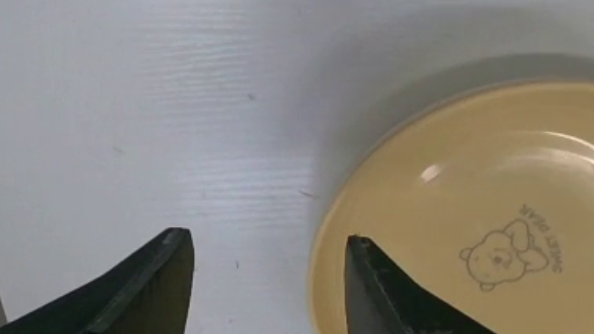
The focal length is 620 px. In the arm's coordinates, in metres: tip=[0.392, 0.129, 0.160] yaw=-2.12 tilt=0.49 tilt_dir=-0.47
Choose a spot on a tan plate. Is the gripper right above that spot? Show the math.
Tan plate: pixel (572, 214)
Going straight down, the gripper lands at: (291, 92)
Gap right in the image ≈ 0.139 m
Gap up in the image ≈ -0.058 m
Image right, in the arm's axes = (cos(yaw), sin(yaw)) = (cos(-2.12), sin(-2.12)) = (-0.522, -0.853)
Image up, in the arm's axes = (-sin(yaw), cos(yaw)) = (0.853, -0.522)
Move = gap right × image right + gap up × image up = 0.139 × (-0.522, -0.853) + (-0.058) × (0.853, -0.522) = (-0.122, -0.088) m
Target = tip + move = (0.392, 0.129) + (-0.122, -0.088) = (0.270, 0.041) m
Distance to move = √((-0.122)² + (-0.088)²) = 0.150 m
Lined up (within 0.02 m)? 0.150 ≥ 0.02, so no
